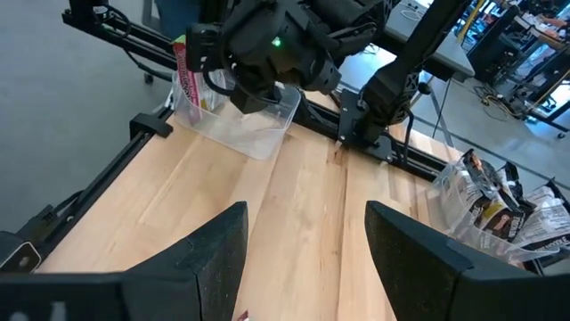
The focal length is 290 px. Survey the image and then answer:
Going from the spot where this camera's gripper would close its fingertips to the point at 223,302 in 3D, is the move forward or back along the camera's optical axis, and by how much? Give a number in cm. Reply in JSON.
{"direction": "back", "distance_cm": 3.4}

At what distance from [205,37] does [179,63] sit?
11.5cm

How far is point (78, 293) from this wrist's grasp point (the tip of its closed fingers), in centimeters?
8.2

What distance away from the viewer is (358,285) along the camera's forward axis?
404 millimetres

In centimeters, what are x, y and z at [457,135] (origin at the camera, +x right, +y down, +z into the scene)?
(170.3, -26.2, 280.6)

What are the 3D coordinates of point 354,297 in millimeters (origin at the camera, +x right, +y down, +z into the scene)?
(96, 182, 390)

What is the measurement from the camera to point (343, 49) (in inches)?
12.35

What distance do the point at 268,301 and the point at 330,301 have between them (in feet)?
0.280

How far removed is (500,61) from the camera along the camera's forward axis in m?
3.942

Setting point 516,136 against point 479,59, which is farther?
point 479,59

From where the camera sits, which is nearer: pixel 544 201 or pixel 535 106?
pixel 544 201

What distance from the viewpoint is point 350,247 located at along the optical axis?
44.2cm

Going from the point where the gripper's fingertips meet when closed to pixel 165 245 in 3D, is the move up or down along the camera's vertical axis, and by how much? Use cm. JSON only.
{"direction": "down", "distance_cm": 8.1}

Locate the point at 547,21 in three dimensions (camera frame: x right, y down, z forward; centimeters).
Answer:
(326.6, -174.0, 355.3)

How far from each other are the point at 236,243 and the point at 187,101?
0.421 metres

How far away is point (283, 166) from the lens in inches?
19.93

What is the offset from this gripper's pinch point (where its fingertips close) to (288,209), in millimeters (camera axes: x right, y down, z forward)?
(-3, 53, 341)

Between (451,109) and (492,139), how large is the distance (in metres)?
0.508

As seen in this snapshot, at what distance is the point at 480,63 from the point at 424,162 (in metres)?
4.369

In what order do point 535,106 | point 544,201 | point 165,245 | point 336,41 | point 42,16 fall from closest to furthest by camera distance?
point 336,41 → point 165,245 → point 544,201 → point 42,16 → point 535,106

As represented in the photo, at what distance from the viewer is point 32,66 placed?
1.478 meters

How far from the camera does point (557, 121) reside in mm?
3839

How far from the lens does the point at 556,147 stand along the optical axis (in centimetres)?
346.4

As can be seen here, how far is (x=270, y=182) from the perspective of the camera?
0.472 metres

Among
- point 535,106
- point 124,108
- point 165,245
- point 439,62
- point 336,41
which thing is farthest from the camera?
point 535,106

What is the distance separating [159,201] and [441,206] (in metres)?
0.501

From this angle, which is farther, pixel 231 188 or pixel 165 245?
pixel 231 188
